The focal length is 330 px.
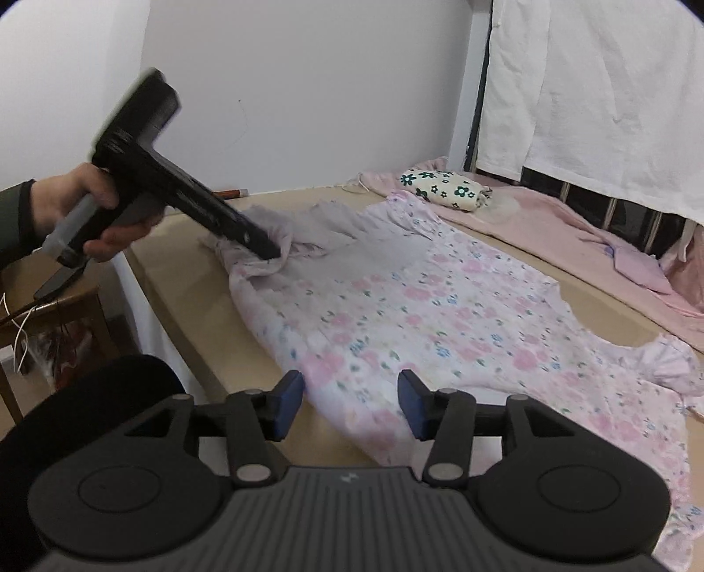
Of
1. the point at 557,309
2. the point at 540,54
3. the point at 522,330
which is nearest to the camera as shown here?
the point at 522,330

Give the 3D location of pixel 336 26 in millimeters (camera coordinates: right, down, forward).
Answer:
(-28, -507, 457)

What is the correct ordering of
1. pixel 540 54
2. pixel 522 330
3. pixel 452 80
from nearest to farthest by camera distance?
pixel 522 330 → pixel 540 54 → pixel 452 80

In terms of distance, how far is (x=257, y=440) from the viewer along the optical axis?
0.069m

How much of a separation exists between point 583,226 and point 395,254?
549mm

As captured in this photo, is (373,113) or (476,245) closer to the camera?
(476,245)

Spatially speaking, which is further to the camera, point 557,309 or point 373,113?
point 373,113

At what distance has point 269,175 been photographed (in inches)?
21.17

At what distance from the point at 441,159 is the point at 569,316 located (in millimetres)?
633

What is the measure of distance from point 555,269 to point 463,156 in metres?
0.608

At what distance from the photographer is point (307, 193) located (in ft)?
1.897

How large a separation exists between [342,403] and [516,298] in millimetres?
237

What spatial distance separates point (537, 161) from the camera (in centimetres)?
63.7

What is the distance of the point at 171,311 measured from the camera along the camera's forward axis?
234 mm

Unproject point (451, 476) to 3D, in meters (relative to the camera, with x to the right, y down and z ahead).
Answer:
(0.019, 0.034, 0.055)

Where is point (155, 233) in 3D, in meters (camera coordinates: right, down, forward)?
(-0.243, -0.082, 0.352)

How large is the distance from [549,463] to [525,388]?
0.176 meters

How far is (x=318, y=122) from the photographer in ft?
1.820

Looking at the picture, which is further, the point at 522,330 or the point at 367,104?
the point at 367,104

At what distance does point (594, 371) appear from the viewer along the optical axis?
0.740ft

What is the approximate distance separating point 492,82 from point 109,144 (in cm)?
79.0

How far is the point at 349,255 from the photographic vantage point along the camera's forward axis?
0.341 metres

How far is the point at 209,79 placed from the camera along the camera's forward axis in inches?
14.65
